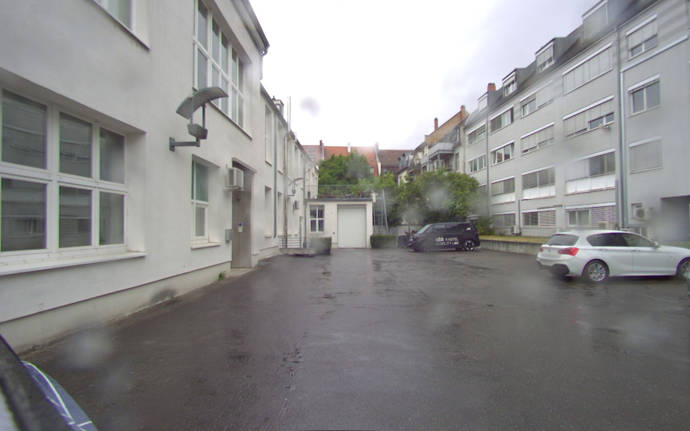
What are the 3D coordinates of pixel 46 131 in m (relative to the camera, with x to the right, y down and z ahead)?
(-4.68, -1.28, 5.72)

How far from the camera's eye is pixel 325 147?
78882 millimetres

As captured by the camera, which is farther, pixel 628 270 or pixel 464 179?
pixel 464 179

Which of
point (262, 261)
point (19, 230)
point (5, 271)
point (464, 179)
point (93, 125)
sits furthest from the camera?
point (464, 179)

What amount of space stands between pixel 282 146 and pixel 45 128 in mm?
16918

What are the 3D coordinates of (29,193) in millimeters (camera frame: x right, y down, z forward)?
(-6512, -434, 7528)

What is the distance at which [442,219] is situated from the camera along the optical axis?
115 ft

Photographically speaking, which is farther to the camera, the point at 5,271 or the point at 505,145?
the point at 505,145

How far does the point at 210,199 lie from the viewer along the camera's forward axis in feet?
32.5

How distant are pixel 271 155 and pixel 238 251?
7137mm

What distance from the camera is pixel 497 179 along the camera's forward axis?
112 ft

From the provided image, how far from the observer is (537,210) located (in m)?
28.0

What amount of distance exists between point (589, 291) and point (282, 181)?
15904mm

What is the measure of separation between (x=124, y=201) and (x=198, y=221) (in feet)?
11.5

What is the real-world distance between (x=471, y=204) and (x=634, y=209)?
14022mm

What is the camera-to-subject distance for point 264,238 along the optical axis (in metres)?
17.0

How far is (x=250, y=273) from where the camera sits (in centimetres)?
1184

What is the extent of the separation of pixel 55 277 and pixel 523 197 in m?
32.0

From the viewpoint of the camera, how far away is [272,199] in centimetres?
1869

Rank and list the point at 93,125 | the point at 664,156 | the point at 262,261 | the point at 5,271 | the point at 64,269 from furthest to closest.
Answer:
1. the point at 664,156
2. the point at 262,261
3. the point at 93,125
4. the point at 64,269
5. the point at 5,271

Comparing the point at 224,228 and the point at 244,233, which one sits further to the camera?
the point at 244,233

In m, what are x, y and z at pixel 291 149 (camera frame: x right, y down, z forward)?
(-3.23, -4.25, 24.31)

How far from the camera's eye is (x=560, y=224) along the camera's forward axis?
83.3ft
